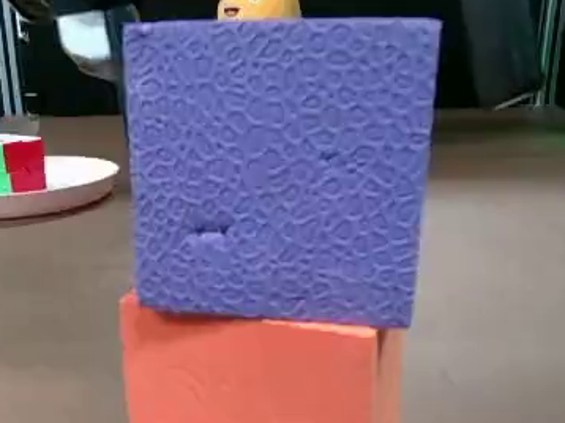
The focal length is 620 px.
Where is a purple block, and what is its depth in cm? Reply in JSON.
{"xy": [281, 131], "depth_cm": 11.9}
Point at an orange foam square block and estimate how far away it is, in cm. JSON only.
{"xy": [259, 419], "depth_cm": 14.2}
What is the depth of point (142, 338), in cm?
14.4
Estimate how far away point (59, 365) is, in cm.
24.9
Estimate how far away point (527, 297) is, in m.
0.30
